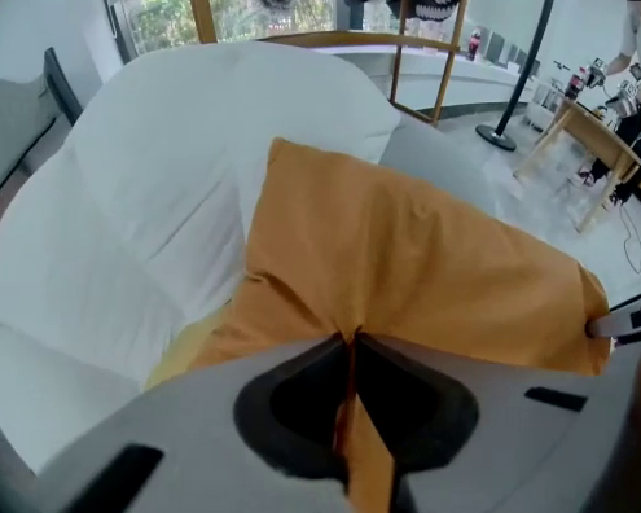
**Question:** Looking at this photo, what's the depth of the spot at (294, 117)?
a: 0.649 metres b: 0.352 metres c: 0.190 metres d: 0.103 metres
**Answer:** c: 0.190 metres

**Question:** Tell me the distance between the camera and the spot at (468, 145).
a: 0.753 metres b: 1.633 metres
**Answer:** a: 0.753 metres

**Question:** Please estimate how far the spot at (200, 147) lies from the spot at (294, 117).
a: 0.109 metres b: 0.469 metres c: 0.226 metres
**Answer:** a: 0.109 metres

**Question:** Is the distance from the camera to the spot at (295, 135) smaller than the distance from the camera to the spot at (492, 152)?
a: No b: Yes
**Answer:** b: Yes

**Question:** Is the spot at (200, 147) at less than 0.4 metres from the camera?
a: Yes b: No
**Answer:** a: Yes

**Question:** Depth estimate for the spot at (333, 62), please.
a: 0.112 metres b: 0.347 metres c: 0.197 metres
**Answer:** c: 0.197 metres

**Question:** Where along the depth axis is the spot at (387, 126), counting from the camera?
a: 0.503 metres b: 0.230 metres
**Answer:** b: 0.230 metres

